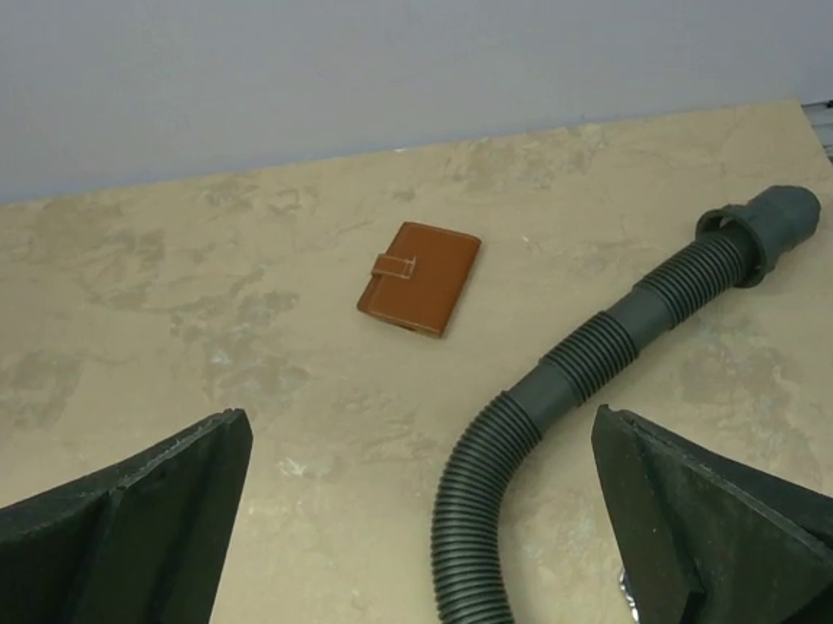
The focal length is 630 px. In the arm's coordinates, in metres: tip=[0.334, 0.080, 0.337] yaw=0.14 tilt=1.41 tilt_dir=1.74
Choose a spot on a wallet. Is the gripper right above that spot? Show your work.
Wallet: at (420, 270)
Spot straight below the gripper: (518, 595)
Offset right in the picture ≈ -0.066 m
Offset up in the picture ≈ 0.265 m
Picture right, in the arm's axes = (cos(yaw), sin(yaw)) = (cos(0.14), sin(0.14)) = (0.990, 0.140)
Picture up, in the arm's axes = (-sin(yaw), cos(yaw)) = (-0.140, 0.990)
Move = offset right × picture right + offset up × picture up = -0.066 × (0.990, 0.140) + 0.265 × (-0.140, 0.990) = (-0.102, 0.253) m
Goal = tip + move = (0.334, 0.080) + (-0.102, 0.253) = (0.232, 0.333) m
Distance to move = √((-0.102)² + 0.253²) = 0.273 m
Lined up (within 0.02 m)? 0.273 ≥ 0.02, so no
